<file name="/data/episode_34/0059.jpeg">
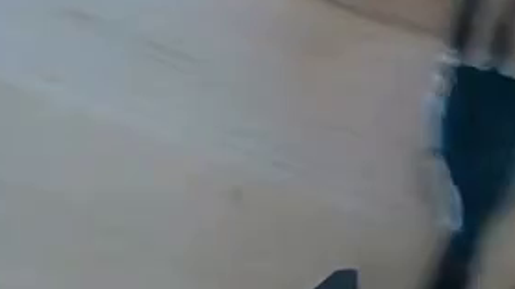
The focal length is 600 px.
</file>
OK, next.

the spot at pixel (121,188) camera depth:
4.8 in
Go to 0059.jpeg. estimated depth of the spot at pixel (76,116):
4.8 in
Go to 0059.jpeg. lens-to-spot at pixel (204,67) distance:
4.4 in
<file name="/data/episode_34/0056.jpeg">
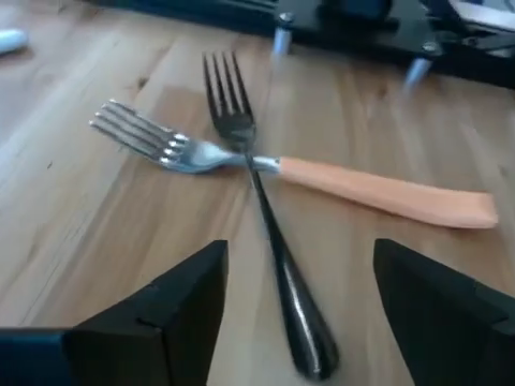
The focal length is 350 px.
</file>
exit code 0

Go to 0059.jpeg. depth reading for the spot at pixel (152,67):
4.5 in
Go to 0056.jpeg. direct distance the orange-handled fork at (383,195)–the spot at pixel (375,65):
5.5 in
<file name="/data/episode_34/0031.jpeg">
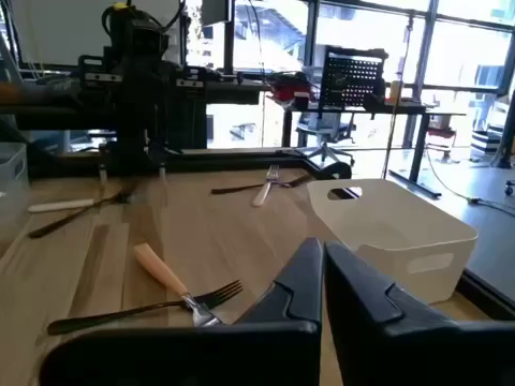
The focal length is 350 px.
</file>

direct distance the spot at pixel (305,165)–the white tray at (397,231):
14.6 in
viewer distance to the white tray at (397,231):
18.6 in
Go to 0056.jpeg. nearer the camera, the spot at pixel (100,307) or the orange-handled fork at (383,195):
the spot at pixel (100,307)
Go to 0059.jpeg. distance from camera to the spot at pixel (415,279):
4.2 in
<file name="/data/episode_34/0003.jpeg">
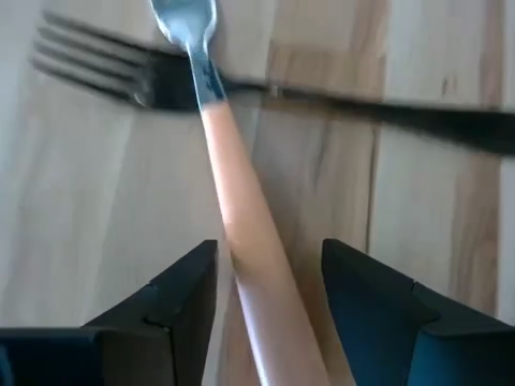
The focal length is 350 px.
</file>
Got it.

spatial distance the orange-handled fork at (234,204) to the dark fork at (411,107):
3.0 in
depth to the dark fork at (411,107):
5.1 in
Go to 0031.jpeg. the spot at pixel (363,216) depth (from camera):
20.3 in
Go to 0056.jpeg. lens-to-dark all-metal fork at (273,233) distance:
5.9 in
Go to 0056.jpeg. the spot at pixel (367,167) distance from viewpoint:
7.4 in
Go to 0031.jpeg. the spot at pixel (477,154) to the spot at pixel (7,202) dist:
201.5 in
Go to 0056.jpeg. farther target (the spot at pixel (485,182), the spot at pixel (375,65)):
the spot at pixel (375,65)
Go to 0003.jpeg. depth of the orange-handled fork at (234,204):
4.2 in
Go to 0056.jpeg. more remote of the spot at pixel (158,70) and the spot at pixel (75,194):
the spot at pixel (158,70)
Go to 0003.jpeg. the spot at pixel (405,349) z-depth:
2.5 in
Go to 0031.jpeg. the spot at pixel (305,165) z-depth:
32.0 in
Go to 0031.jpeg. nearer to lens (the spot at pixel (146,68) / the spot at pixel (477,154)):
the spot at pixel (146,68)
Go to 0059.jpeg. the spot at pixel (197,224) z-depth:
4.7 in
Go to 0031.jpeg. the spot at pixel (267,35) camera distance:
142.5 in
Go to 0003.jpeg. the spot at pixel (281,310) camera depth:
3.9 in
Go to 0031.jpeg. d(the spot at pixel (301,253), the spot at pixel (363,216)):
17.8 in
